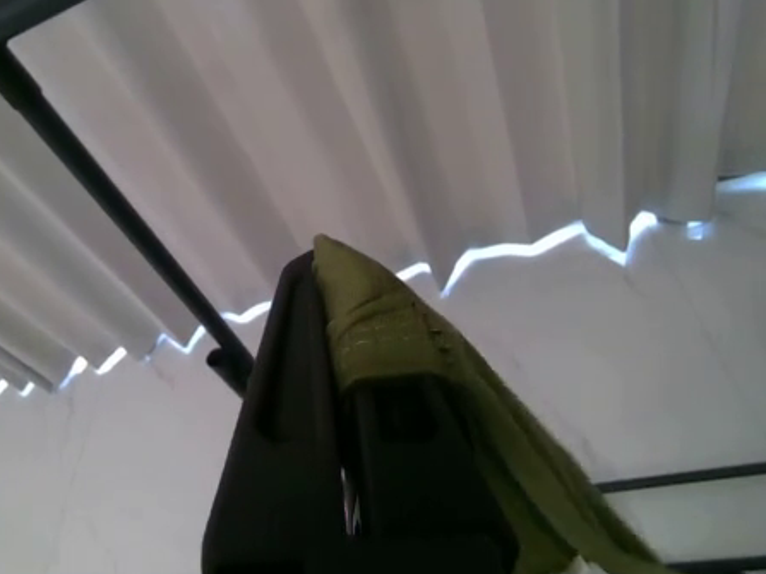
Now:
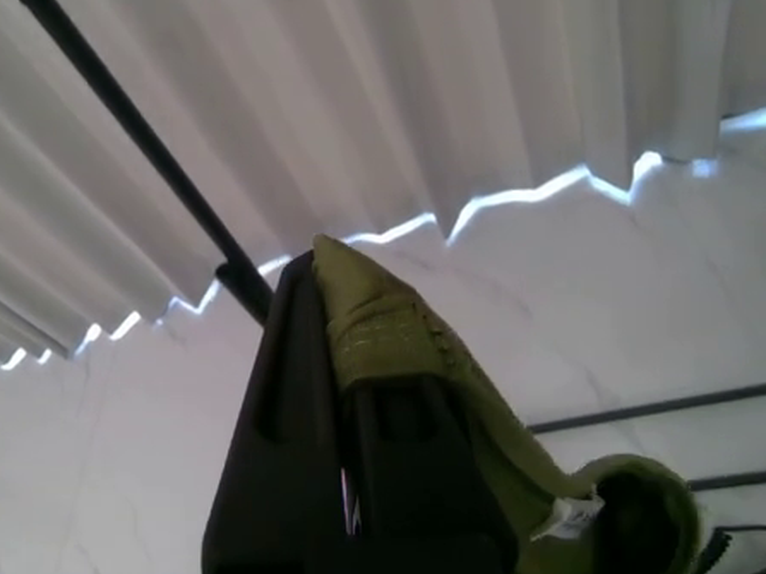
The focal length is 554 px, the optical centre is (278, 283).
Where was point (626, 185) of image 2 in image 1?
[622, 245]
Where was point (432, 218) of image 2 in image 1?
[427, 268]
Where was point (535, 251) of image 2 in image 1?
[530, 307]
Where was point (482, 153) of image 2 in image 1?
[479, 206]
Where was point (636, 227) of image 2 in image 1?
[631, 288]
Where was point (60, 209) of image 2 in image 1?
[49, 246]
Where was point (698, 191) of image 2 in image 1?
[694, 254]
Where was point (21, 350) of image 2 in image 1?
[3, 381]
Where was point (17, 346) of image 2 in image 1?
[0, 378]
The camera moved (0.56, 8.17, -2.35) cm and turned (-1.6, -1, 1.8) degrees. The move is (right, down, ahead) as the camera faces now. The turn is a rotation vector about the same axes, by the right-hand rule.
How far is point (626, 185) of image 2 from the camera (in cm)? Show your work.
Match in image 1: (622, 245)
Lens distortion: small
Without the rotation = (622, 245) rotated by (1.6, 1, -1.8) degrees = (635, 218)
Shift in y = 218 − 185 = 33 px
Pixels from centre = 218 − 283 = -65 px
Depth = (focal length × move down − pixels from centre × move ahead) / shift = (554 × 8.17 − (-65) × (-2.35)) / 33 = (4526.18 − 152.75) / 33 = 4373.43 / 33 = 132.5 cm
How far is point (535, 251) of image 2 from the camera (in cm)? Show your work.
Match in image 1: (530, 307)
Lens distortion: small
Without the rotation = (530, 307) rotated by (1.6, 1, -1.8) degrees = (542, 284)
Shift in y = 284 − 251 = 33 px
Pixels from centre = 284 − 283 = 1 px
Depth = (focal length × move down − pixels from centre × move ahead) / shift = (554 × 8.17 − 1 × (-2.35)) / 33 = (4526.18 − (-2.35)) / 33 = 4528.53 / 33 = 137.2 cm
